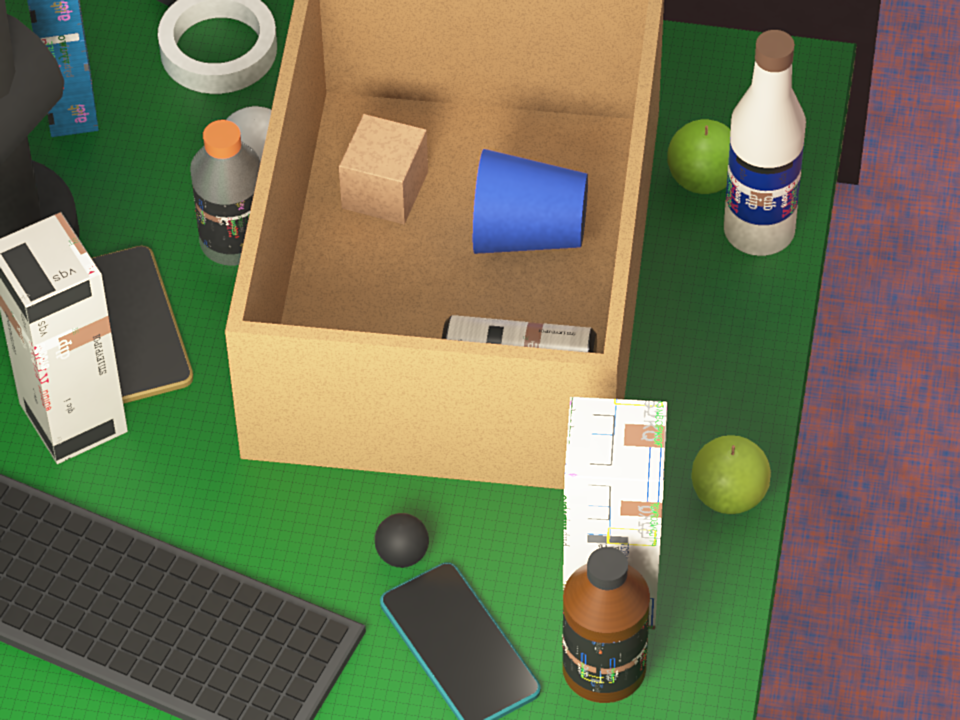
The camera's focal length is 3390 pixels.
depth from camera for the keyboard @ [160, 617]
Answer in m. Leave out the unit.
Answer: 2.62
how far away is the bottle @ [605, 627] from the camera in this shot
Answer in m. Leave out the unit.
Answer: 2.50
Looking at this photo, what's the depth of the box @ [59, 338]? Answer in m. Leave out the unit.
Answer: 2.61
How far apart, point to point, are the box @ [59, 338] and the keyboard @ [160, 617]? Answer in m. Leave out the unit.
Answer: 0.23
For this image, is pixel [581, 476] less than 2 meters away from the camera?
Answer: No.
Need depth of pixel [3, 38] from the camera. Answer in m. Leave out the unit.
Answer: 2.63
Looking at this photo, would you say pixel [352, 161] is nearer to the camera than pixel [671, 15]?
Answer: Yes.
What depth would a depth sensor at the camera report for pixel [173, 230]? Answer in m. Leave out the unit.
Answer: 2.87
